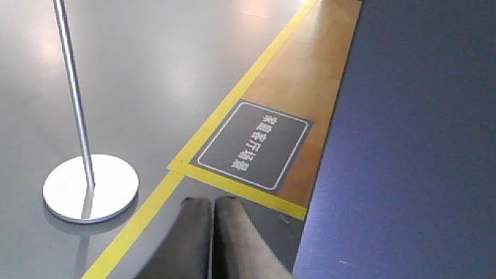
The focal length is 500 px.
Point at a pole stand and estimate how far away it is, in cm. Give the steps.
Location: (72, 201)
Opposite edges: (43, 189), (137, 189)
Size in pixels = 137 − 43 = 94 px
Real size ≈ 27.3 cm
Distance from the camera = focal length × real size / size in pixels = 500 × 27.3 / 94 = 145.2 cm
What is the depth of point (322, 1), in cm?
292.8
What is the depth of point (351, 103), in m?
0.540
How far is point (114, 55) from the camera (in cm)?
224.7
